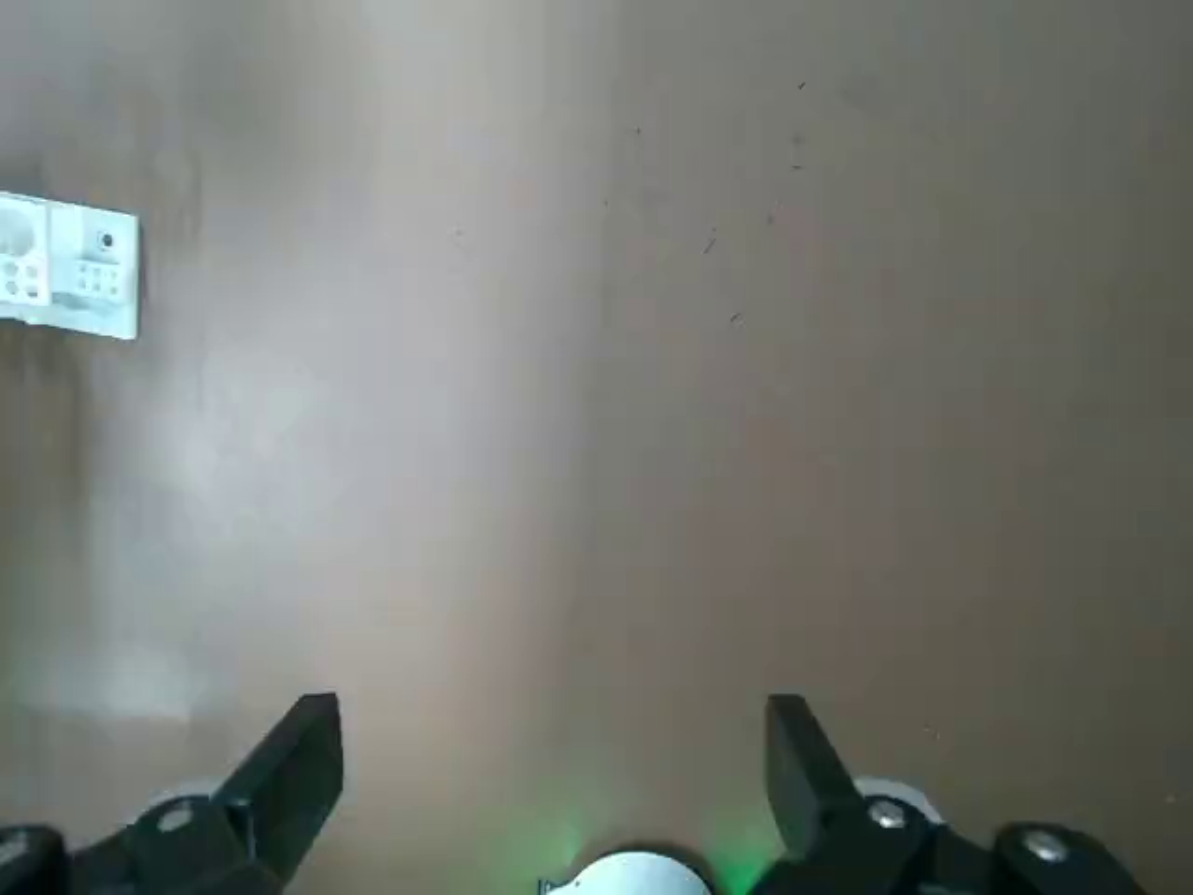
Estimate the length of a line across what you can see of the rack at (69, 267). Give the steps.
True span ≈ 10.1 cm
Edges: (58, 327), (79, 204)
Span in pixels = √((79 - 58)² + (327 - 204)²) = 125 px
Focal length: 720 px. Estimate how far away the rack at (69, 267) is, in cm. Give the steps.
Distance from the camera = focal length · true span / span in pixels = 720 · 10.1 / 125 = 58.2 cm
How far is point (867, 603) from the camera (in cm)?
60.4
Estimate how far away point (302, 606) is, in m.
0.63
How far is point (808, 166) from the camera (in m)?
0.53
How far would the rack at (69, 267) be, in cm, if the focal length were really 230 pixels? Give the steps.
Distance from the camera = focal length · true span / span in pixels = 230 · 10.1 / 125 = 18.6 cm
